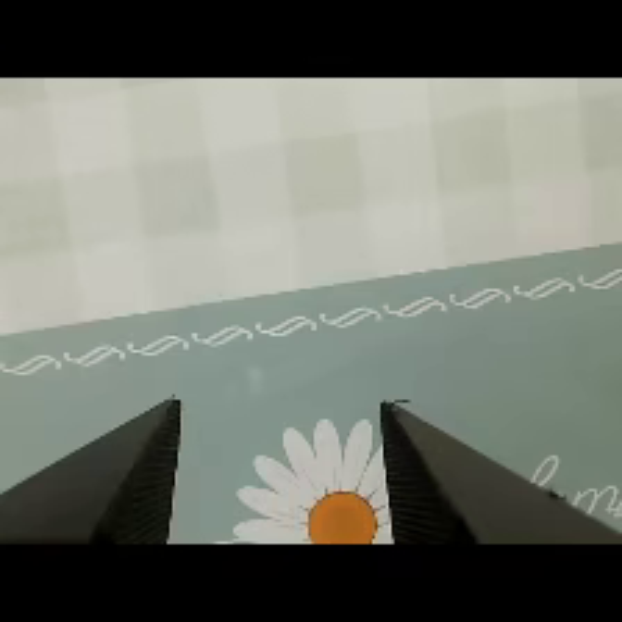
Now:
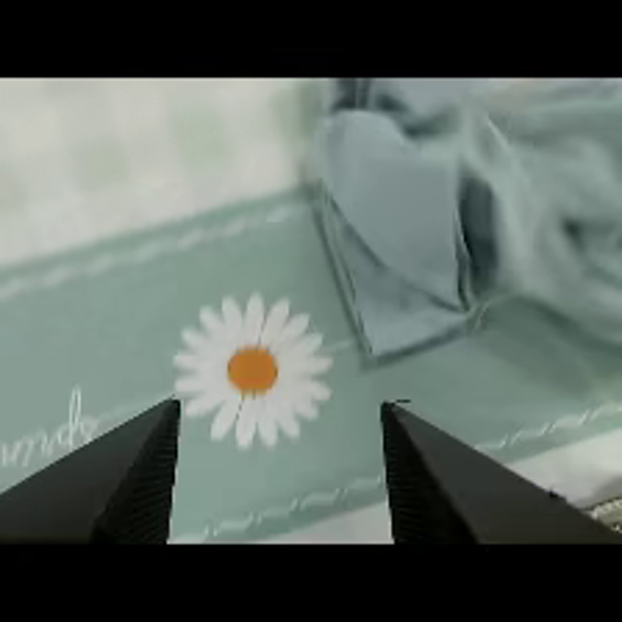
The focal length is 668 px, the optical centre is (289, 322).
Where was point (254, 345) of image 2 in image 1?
[349, 493]
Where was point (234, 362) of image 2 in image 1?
[321, 512]
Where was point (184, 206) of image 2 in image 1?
[284, 286]
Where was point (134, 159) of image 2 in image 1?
[225, 211]
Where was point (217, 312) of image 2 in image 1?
[308, 437]
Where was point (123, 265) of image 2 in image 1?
[190, 355]
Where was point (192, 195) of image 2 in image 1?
[297, 272]
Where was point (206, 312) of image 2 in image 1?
[293, 435]
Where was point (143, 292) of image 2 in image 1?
[210, 397]
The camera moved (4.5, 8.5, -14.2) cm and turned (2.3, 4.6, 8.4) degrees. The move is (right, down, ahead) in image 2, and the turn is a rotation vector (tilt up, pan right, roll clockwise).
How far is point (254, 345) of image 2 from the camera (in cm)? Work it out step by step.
In image 1: (349, 493)
Lens distortion: small
Without the rotation = (349, 493) rotated by (-2.3, -4.6, -8.4) degrees = (322, 514)
Shift in y = 514 - 345 = 169 px
Pixels from centre = 514 - 322 = 192 px
Depth = (focal length * move down - pixels from centre * move ahead) / shift = (668 * 8.5 - 192 * (-14.2)) / 169 = (5678 - (-2726.4)) / 169 = 8404.4 / 169 = 49.7 cm
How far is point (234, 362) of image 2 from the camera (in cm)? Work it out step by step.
In image 1: (321, 512)
Lens distortion: small
Without the rotation = (321, 512) rotated by (-2.3, -4.6, -8.4) degrees = (297, 538)
Shift in y = 538 - 362 = 176 px
Pixels from centre = 538 - 322 = 216 px
Depth = (focal length * move down - pixels from centre * move ahead) / shift = (668 * 8.5 - 216 * (-14.2)) / 176 = (5678 - (-3067.2)) / 176 = 8745.2 / 176 = 49.7 cm
